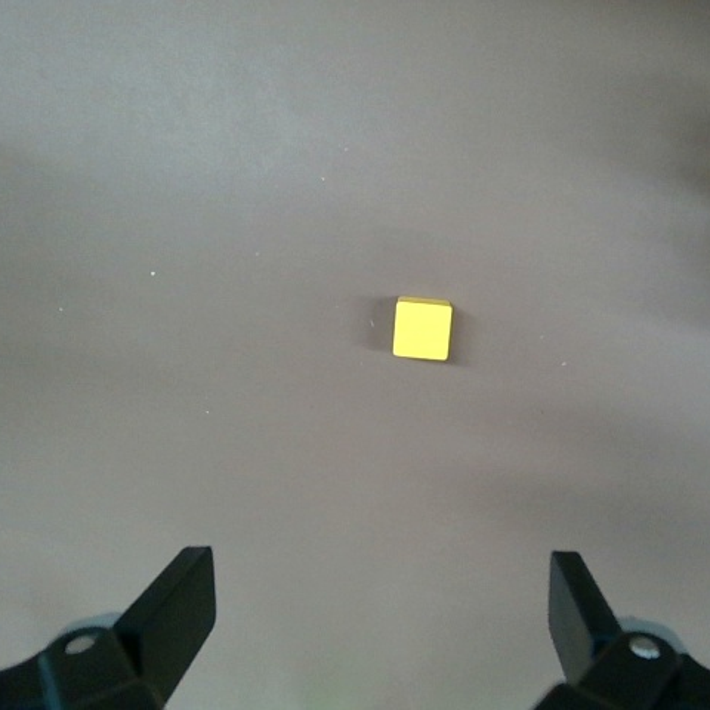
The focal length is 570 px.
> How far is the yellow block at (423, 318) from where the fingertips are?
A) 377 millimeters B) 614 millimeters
A
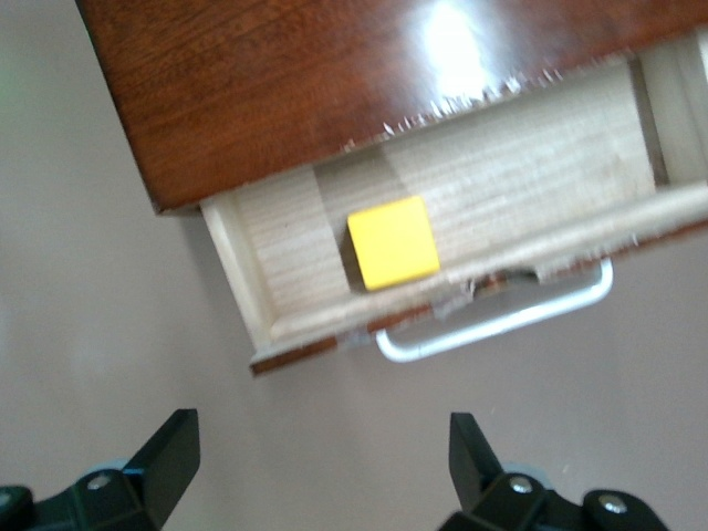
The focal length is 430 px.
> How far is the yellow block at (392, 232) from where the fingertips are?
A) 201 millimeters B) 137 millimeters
B
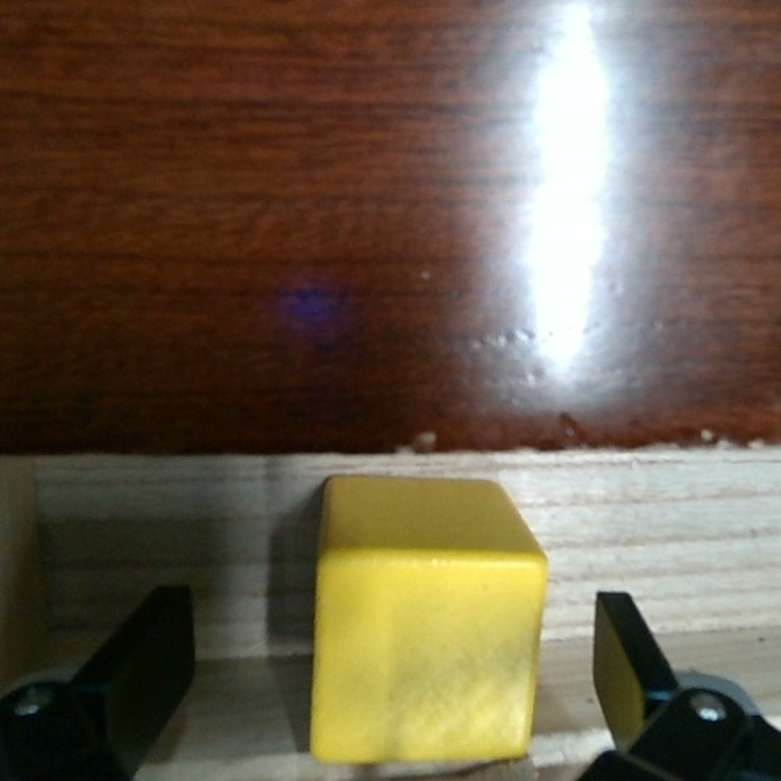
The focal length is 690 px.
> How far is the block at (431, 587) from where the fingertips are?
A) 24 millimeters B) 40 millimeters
A
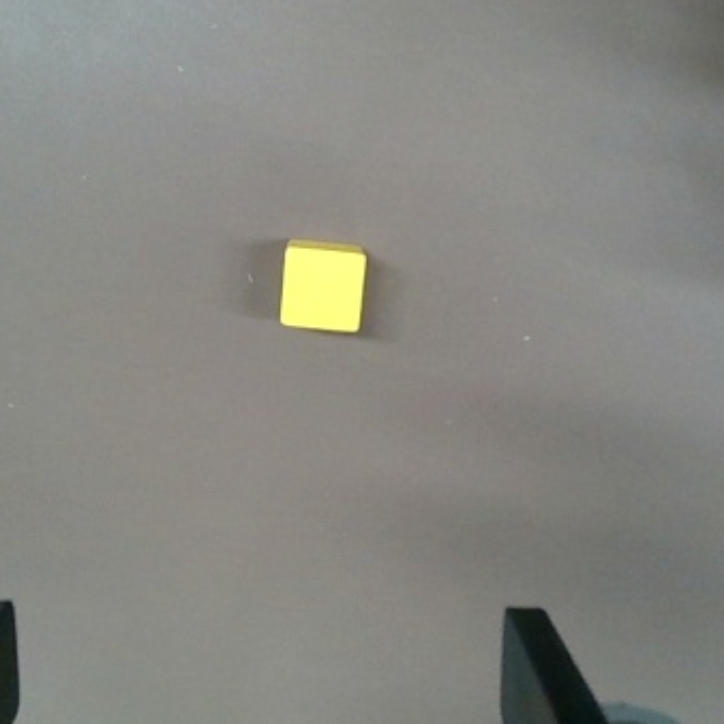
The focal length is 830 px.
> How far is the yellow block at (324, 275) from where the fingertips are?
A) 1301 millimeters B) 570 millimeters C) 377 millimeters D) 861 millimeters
C
